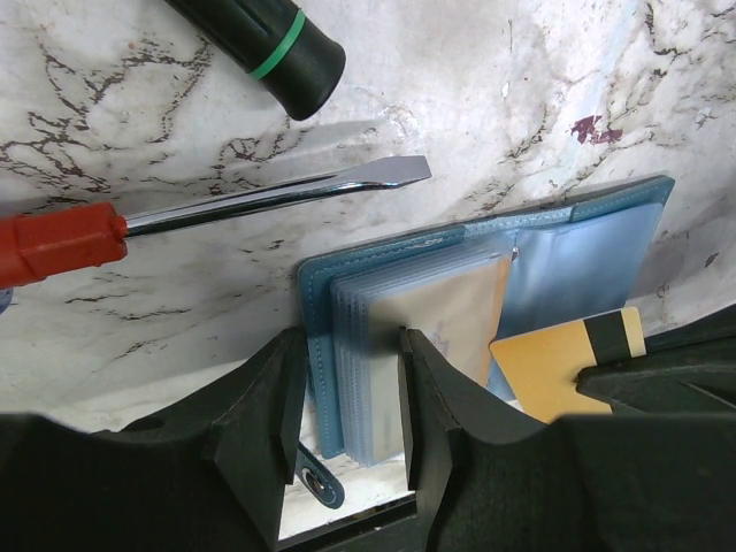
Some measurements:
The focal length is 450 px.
In this image, would the screwdriver at pixel <75, 238> be right or left of the wallet at pixel <543, 267>?
left
compared to the screwdriver at pixel <75, 238>, is the wallet at pixel <543, 267> farther from or closer to the camera?
farther
